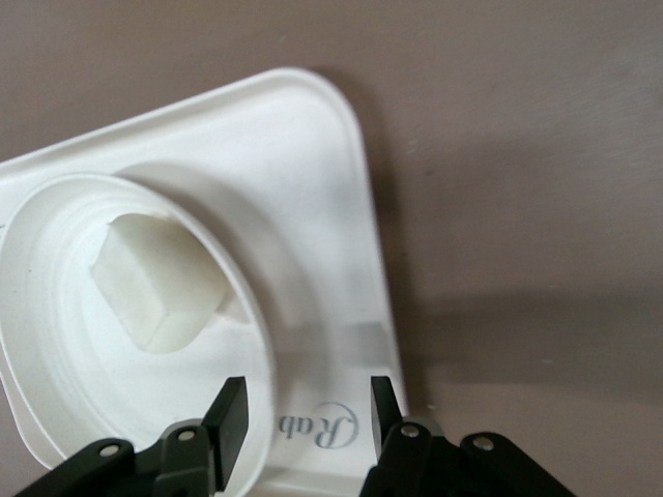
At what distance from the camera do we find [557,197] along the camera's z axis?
14.7 centimetres

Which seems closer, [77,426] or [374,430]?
[374,430]

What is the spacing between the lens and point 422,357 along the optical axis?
181mm

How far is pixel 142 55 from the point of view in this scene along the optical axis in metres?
0.20

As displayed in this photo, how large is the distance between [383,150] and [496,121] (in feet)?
0.15

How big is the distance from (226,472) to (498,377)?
0.11m

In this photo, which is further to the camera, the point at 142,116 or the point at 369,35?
the point at 142,116

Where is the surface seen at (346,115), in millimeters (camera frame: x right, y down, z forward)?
(5, -54, 161)

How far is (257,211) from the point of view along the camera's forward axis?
192 mm

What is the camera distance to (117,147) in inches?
8.49

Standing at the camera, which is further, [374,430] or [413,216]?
[413,216]

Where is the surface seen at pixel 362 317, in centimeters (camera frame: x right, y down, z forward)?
(1.3, 3.1, 18.4)

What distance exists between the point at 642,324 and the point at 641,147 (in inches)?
2.50

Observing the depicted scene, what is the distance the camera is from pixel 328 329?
19.2cm

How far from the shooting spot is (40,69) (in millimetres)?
231

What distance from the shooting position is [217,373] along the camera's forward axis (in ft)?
0.74

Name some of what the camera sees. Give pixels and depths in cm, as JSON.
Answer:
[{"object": "bun", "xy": [156, 282], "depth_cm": 17.2}]

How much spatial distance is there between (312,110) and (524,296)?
11.6 cm
